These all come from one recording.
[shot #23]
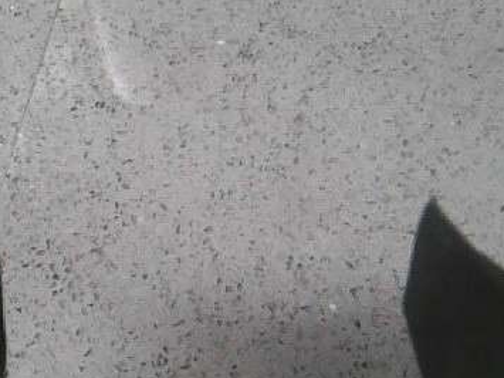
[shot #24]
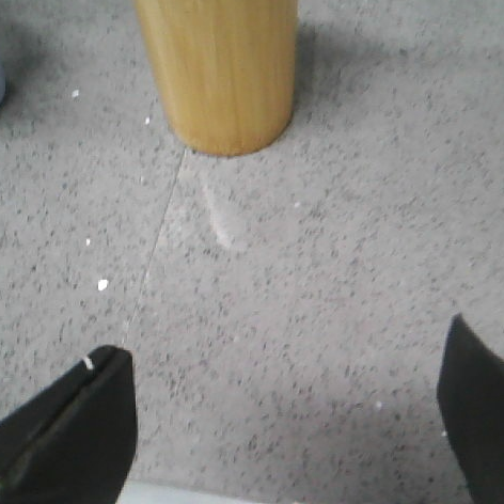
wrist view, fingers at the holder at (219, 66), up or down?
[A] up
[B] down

A

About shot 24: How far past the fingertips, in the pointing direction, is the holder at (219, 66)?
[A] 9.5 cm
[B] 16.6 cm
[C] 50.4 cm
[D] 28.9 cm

B

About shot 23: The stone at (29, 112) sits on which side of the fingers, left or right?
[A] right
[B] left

B

